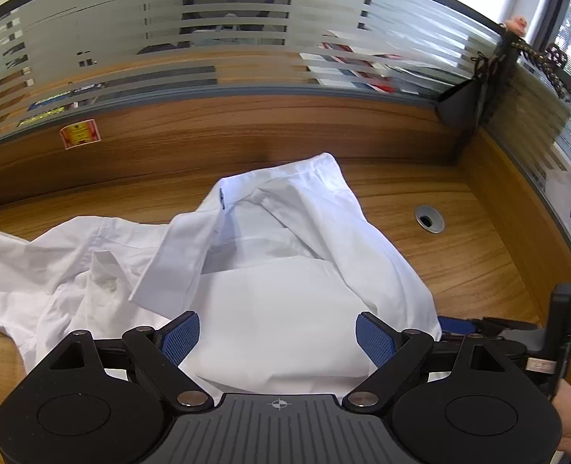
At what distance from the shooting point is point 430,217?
46.3 cm

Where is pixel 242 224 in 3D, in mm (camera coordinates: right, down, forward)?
(-52, -10, 346)

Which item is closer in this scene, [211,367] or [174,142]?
[211,367]

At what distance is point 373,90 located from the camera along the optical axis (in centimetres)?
41.2

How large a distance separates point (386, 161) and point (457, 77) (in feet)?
0.759

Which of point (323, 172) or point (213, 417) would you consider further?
point (323, 172)

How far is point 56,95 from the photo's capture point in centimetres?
26.9

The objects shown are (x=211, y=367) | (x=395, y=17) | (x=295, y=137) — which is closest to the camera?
(x=211, y=367)

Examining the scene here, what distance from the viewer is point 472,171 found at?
54.0 centimetres

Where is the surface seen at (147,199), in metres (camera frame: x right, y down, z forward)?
(-0.205, -0.049, 0.391)

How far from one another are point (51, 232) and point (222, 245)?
0.234m

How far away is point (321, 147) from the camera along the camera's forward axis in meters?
0.475

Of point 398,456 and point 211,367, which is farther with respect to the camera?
point 211,367

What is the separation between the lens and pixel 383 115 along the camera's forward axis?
447 mm

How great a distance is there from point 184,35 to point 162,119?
126mm

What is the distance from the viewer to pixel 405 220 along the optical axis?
448 millimetres

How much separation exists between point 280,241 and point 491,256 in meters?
0.396

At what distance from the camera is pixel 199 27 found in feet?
0.911

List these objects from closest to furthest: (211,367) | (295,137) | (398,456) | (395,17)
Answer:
1. (398,456)
2. (211,367)
3. (395,17)
4. (295,137)

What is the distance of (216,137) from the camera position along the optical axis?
408 mm

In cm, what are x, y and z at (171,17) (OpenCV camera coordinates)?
(-13.7, -25.8, 25.5)

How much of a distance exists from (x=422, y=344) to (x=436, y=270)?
0.368 meters

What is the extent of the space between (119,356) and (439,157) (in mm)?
661
